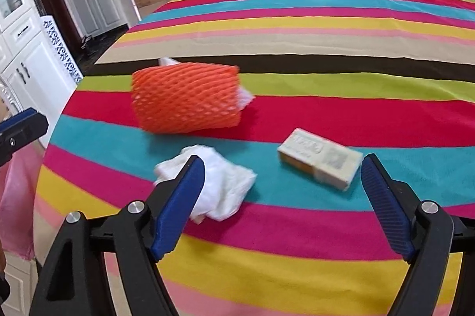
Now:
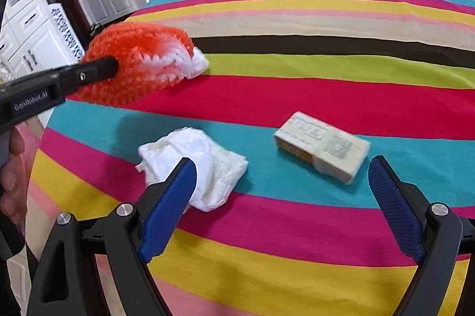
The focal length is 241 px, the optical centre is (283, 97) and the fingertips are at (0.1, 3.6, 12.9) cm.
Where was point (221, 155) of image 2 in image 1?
[230, 170]
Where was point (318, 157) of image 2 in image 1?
[317, 168]
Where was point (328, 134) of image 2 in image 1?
[325, 148]
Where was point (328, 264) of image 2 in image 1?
[331, 260]
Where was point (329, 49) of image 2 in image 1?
[322, 67]
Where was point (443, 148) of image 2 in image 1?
[430, 155]
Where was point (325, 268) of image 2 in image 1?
[329, 264]
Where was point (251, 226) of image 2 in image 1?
[261, 231]
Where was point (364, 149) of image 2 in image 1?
[357, 160]
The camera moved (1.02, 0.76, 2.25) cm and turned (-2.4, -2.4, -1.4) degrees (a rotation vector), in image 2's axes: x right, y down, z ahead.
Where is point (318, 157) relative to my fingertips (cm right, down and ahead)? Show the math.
Match in image 1: (317, 168)
Lens distortion: small
Without the rotation = (317, 168) rotated by (2.4, 2.4, 1.4) degrees = (325, 159)
Shift in x = 325 - 318 = 7 px, too small to triangulate
Depth by eye ≈ 16.4 cm
Right of the camera ≈ 2.5 cm
Down from the camera ≈ 4.2 cm
From the fingertips = (right, down, depth) - fingertips = (2.5, 4.2, 16.4) - (0.1, 3.6, 12.9) = (2.4, 0.6, 3.5) cm
If I closed now, would that point be between the fingertips? no
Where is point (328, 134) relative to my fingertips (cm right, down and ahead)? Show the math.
Match in image 1: (325, 148)
Lens distortion: small
Without the rotation = (325, 148) rotated by (2.4, 2.4, 1.4) degrees = (334, 139)
Shift in x = 334 - 328 = 6 px, too small to triangulate
Depth by eye ≈ 17.6 cm
Right of the camera ≈ 3.4 cm
Down from the camera ≈ 2.8 cm
From the fingertips = (right, down, depth) - fingertips = (3.4, 2.8, 17.6) - (0.1, 3.6, 12.9) = (3.3, -0.8, 4.7) cm
If I closed now, would that point be between the fingertips? no
